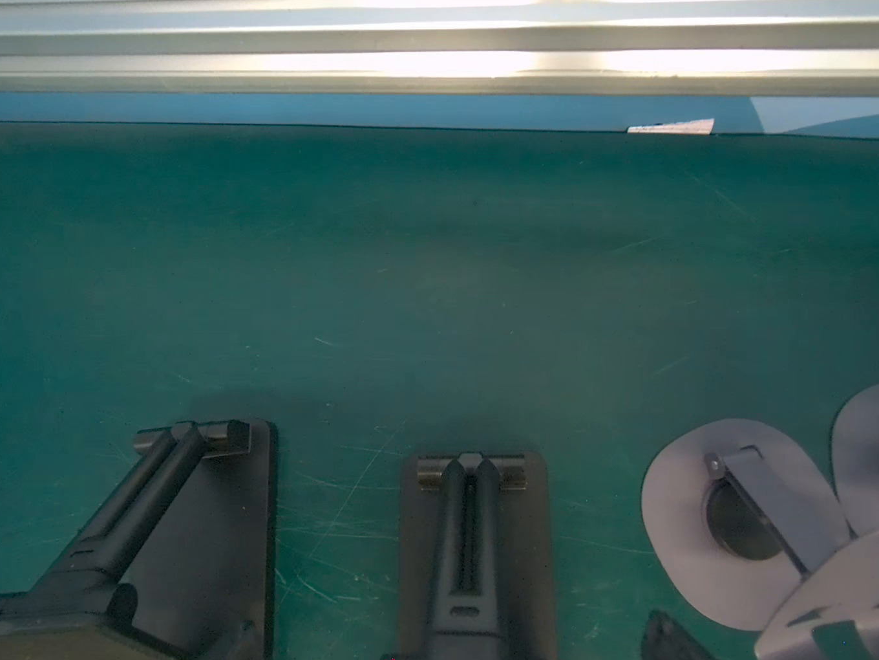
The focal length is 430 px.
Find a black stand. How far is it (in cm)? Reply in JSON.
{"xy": [476, 657], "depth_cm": 12.2}
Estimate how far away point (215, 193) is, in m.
0.278
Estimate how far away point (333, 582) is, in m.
0.207
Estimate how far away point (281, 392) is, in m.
0.236
